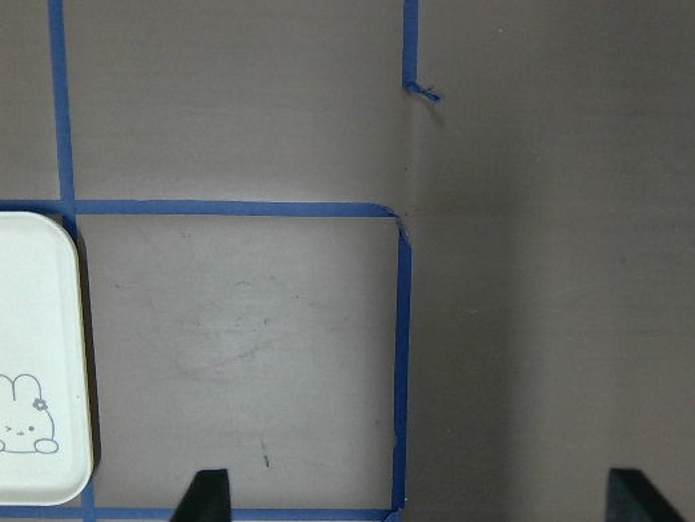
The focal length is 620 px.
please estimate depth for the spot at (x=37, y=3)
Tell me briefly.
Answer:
The depth is 423 mm.
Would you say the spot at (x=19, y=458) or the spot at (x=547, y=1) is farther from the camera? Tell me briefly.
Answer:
The spot at (x=19, y=458) sits farther back.
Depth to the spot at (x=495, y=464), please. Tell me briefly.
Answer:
Depth: 473 mm.
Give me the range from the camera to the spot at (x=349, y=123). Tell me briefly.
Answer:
I'd say 431 mm.
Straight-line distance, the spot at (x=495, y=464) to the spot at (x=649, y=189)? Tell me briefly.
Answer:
Somewhere around 235 mm.
